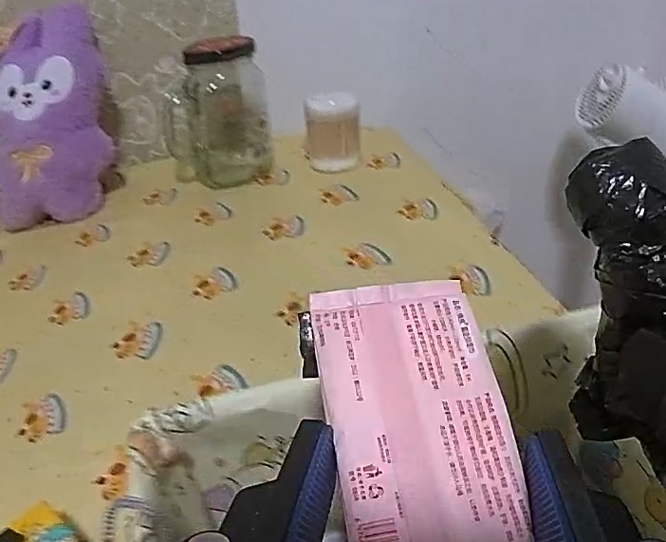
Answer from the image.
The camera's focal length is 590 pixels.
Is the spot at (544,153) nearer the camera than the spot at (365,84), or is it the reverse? the spot at (365,84)
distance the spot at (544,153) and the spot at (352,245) 47.2 centimetres
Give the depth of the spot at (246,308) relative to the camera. 41.2 centimetres
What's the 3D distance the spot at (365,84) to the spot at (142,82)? 26.8 centimetres
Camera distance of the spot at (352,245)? 47.0 centimetres
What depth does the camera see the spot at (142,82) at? 62.1 centimetres
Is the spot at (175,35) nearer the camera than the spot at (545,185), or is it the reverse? the spot at (175,35)
